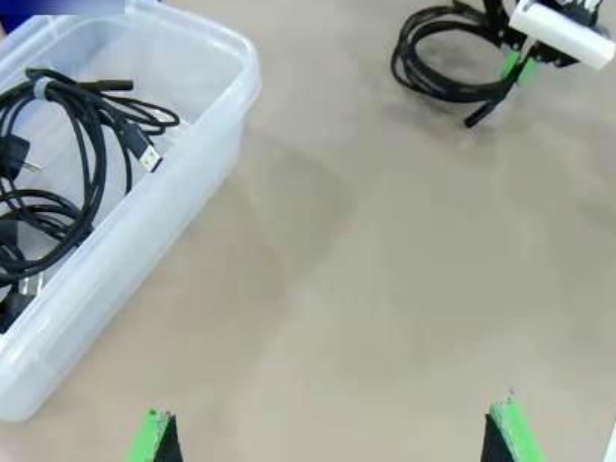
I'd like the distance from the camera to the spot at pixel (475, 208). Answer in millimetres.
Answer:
The depth is 467 mm.
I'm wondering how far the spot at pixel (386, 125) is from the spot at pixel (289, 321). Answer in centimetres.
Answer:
About 21.6 cm apart.
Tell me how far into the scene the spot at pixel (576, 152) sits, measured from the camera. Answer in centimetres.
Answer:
Maybe 51.4 cm.
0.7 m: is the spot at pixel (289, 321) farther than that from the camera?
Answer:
no
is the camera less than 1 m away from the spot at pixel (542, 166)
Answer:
yes
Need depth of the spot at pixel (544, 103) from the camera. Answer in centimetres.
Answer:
Somewhere near 54.8 cm.
